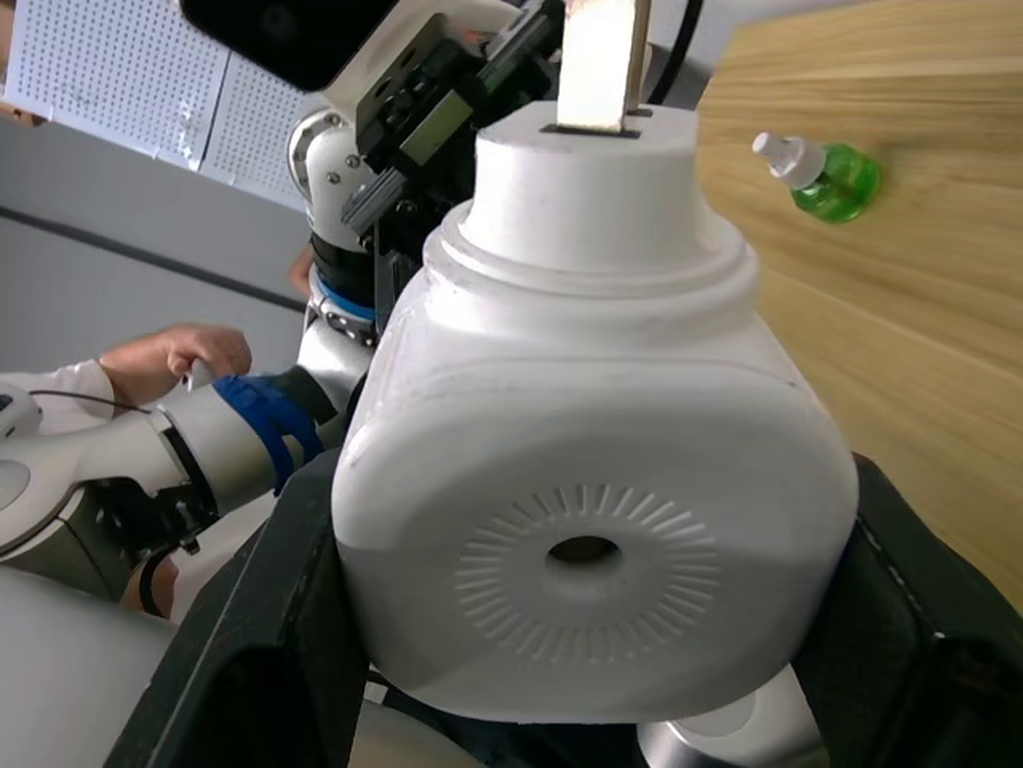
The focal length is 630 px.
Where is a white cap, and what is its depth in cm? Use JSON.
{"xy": [796, 159], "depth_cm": 37.1}
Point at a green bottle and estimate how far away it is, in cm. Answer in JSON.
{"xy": [833, 180], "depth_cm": 37.9}
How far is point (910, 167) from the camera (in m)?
0.36
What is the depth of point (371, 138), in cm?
15.5
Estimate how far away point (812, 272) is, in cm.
41.4
